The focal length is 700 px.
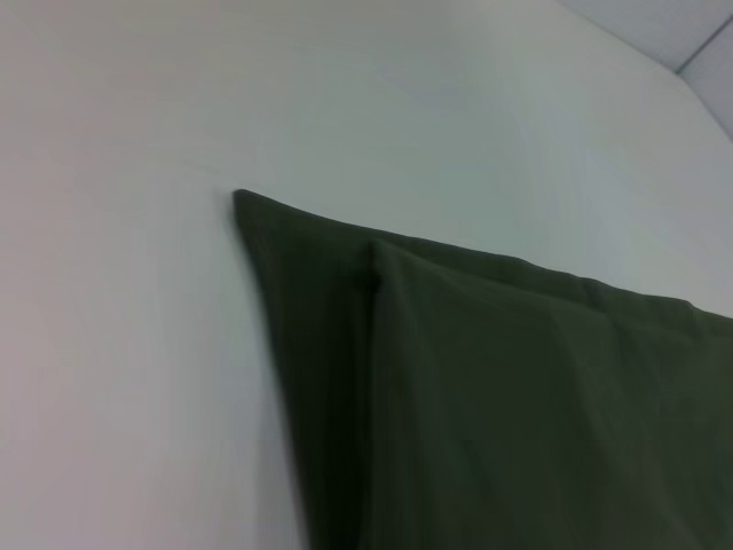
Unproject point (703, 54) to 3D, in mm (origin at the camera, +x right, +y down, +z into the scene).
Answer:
(514, -335, 1049)

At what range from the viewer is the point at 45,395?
0.696 feet

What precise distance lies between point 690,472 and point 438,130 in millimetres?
263

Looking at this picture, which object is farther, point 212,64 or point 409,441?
point 212,64

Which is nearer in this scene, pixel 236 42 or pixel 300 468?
pixel 300 468

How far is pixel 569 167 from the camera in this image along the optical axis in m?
0.573

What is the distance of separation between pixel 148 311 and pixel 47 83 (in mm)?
121

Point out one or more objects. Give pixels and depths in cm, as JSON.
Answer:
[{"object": "shirt", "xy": [514, 402], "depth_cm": 33.1}]

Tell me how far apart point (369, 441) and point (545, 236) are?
25.0 cm

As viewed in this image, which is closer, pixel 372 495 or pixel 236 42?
pixel 372 495

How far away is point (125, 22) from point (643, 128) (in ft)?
1.946

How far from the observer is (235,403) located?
0.247 m

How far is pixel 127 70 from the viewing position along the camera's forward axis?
335 millimetres

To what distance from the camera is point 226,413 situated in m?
0.242

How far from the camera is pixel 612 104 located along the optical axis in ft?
2.504

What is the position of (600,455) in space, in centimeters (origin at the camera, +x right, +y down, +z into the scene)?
(11.8, 8.6, 34.2)

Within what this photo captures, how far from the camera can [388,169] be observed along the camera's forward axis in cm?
41.1

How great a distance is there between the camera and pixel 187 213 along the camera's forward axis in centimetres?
29.5
